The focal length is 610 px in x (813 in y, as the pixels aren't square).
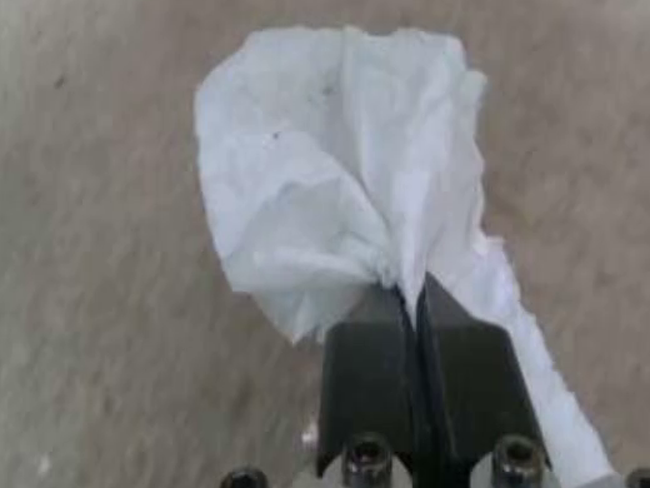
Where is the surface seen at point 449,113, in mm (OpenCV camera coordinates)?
(29, -23, 143)

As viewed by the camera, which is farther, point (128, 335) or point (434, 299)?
point (128, 335)

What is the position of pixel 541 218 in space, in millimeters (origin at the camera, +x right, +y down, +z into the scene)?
(61, -5, 167)

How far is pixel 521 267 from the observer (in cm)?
16.0

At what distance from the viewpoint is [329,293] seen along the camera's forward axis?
136 mm

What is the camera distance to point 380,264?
132 mm

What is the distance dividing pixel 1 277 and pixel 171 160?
2.14 inches

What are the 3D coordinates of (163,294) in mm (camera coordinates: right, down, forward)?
(-45, 11, 171)

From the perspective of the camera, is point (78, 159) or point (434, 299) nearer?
point (434, 299)

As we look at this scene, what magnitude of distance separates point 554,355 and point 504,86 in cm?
7.2

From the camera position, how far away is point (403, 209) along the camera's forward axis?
133 mm

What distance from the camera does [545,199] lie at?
0.17m

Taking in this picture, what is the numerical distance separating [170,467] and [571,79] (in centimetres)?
14.7

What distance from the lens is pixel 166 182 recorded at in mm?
187

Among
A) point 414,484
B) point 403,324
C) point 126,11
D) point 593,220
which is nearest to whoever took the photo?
point 414,484

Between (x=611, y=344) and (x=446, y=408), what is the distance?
74 millimetres

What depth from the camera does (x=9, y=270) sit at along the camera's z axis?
0.18m

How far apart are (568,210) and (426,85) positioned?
54mm

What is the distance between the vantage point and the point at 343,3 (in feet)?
0.69

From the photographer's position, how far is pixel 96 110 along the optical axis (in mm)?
200

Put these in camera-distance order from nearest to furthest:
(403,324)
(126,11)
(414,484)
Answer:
(414,484)
(403,324)
(126,11)

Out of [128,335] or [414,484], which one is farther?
[128,335]

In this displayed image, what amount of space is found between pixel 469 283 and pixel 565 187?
5.6 centimetres
